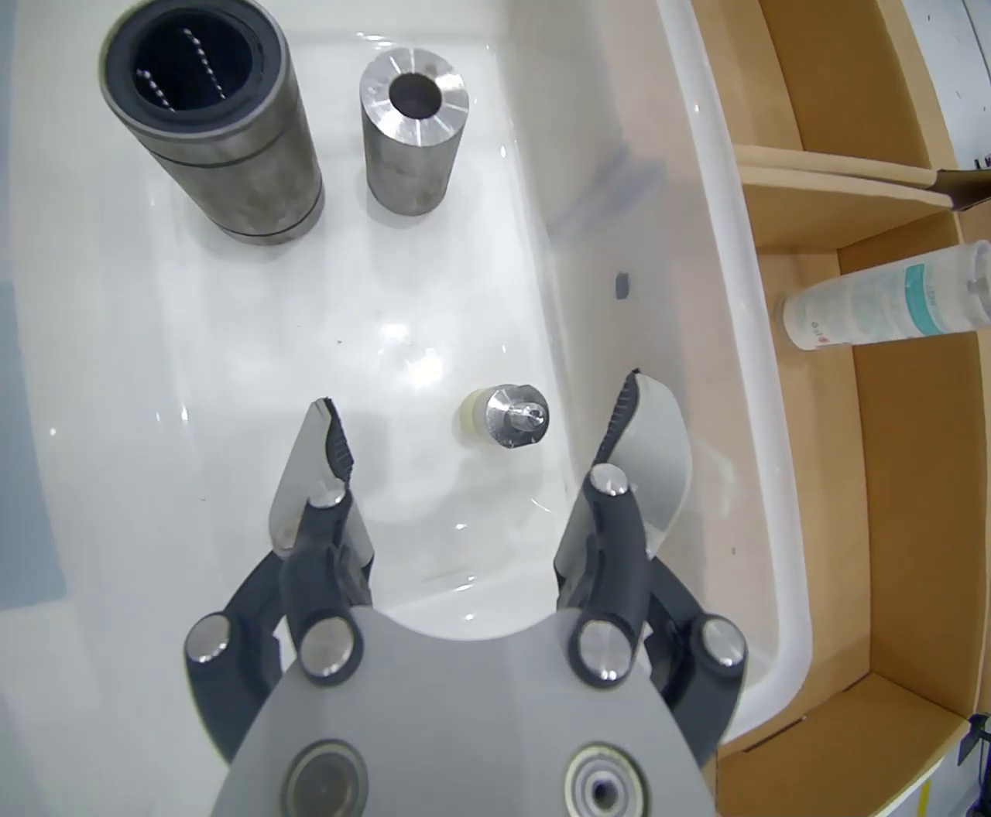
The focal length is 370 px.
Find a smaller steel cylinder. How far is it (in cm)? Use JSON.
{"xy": [415, 128], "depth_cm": 12.7}
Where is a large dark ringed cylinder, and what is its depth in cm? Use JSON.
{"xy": [214, 124], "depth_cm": 9.5}
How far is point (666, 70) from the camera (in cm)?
9.9
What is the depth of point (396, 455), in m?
0.17
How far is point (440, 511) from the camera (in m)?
0.18
